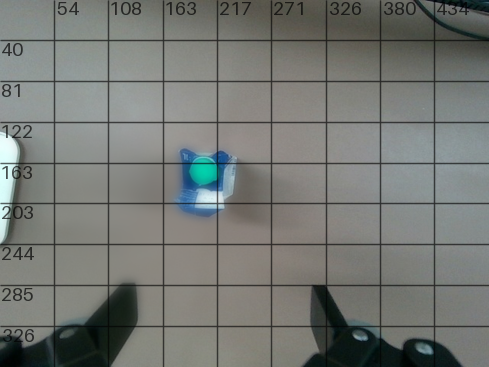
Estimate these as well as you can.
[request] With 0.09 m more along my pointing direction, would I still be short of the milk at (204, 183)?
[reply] yep
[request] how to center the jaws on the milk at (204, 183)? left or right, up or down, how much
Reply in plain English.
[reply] The lateral and vertical move bringing the gripper in line with the milk at (204, 183) is 0.037 m to the left and 0.039 m up.
